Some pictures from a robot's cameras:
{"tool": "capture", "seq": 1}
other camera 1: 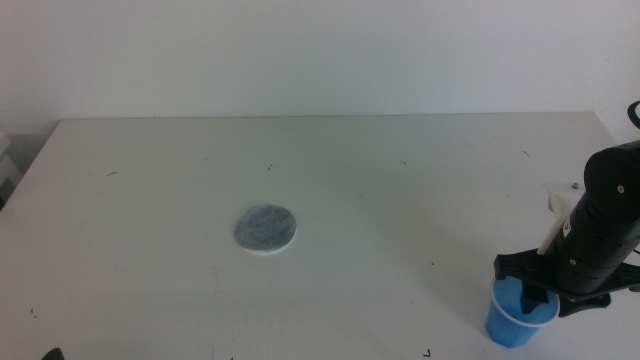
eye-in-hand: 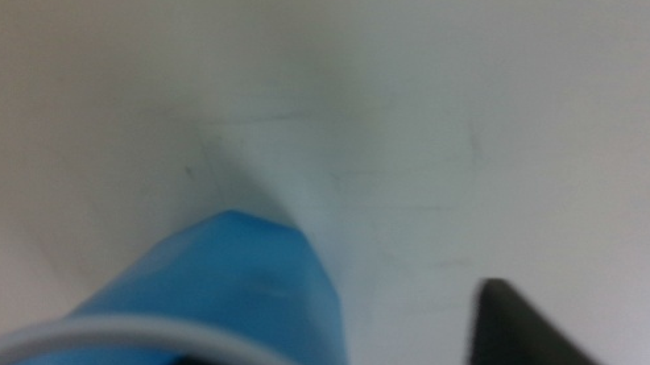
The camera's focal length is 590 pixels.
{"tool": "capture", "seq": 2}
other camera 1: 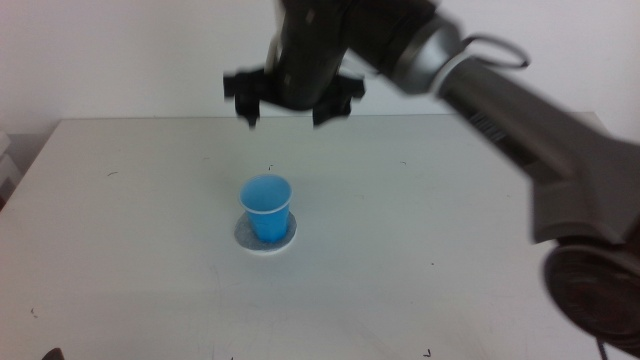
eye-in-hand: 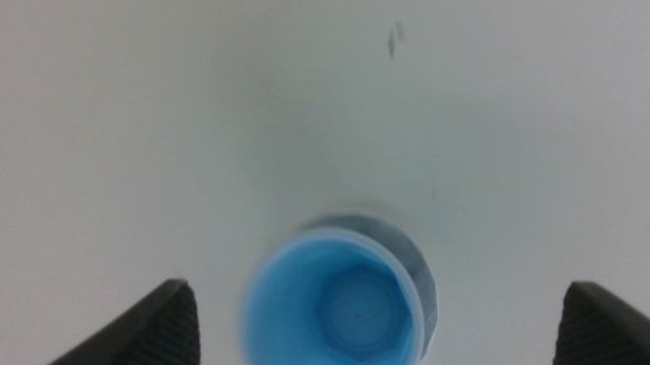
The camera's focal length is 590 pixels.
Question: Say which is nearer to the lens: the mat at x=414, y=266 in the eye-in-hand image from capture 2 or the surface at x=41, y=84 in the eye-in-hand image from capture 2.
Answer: the mat at x=414, y=266 in the eye-in-hand image from capture 2

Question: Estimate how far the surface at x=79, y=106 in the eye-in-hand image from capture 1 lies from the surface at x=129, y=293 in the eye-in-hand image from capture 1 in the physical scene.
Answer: 4.4 cm

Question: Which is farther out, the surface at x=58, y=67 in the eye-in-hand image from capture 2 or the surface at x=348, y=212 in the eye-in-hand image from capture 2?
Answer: the surface at x=58, y=67 in the eye-in-hand image from capture 2

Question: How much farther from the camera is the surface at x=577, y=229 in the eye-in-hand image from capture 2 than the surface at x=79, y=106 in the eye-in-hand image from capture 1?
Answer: 14.2 cm

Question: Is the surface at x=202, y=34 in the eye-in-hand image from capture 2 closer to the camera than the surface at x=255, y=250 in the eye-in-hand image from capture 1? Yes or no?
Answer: no

